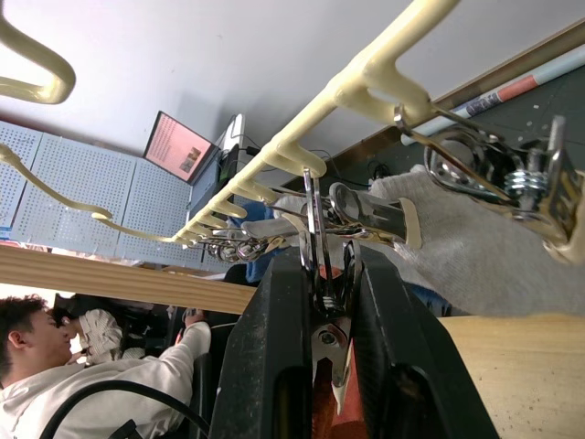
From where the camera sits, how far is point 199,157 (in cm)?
137.9

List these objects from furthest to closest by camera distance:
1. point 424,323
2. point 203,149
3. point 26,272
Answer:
point 203,149
point 26,272
point 424,323

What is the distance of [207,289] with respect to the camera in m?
0.56

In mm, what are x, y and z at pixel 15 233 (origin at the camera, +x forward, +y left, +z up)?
(1461, 1147, -66)

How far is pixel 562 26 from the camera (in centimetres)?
90.3

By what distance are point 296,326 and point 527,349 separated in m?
0.29

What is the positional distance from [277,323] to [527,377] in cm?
29.0

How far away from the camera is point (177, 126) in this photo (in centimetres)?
125.2

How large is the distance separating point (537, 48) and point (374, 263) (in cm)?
118.9

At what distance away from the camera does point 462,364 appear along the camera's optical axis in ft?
0.21

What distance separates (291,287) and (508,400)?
29.3 centimetres

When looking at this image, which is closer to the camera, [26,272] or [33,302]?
[26,272]

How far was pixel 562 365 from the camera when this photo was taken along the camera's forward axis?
0.825 ft

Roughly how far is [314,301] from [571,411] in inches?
10.58

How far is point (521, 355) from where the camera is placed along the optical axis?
0.28 meters

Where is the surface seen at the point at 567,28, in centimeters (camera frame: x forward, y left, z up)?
(90.0, -70.6, 48.4)

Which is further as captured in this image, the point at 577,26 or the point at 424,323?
the point at 577,26

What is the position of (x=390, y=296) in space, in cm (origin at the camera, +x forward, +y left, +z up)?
(7.2, -2.0, -1.6)

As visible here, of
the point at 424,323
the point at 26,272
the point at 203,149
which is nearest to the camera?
the point at 424,323

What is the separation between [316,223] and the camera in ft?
0.30

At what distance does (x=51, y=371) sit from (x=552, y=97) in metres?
1.52

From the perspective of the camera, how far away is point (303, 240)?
0.303 ft

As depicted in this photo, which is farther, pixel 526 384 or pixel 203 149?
pixel 203 149
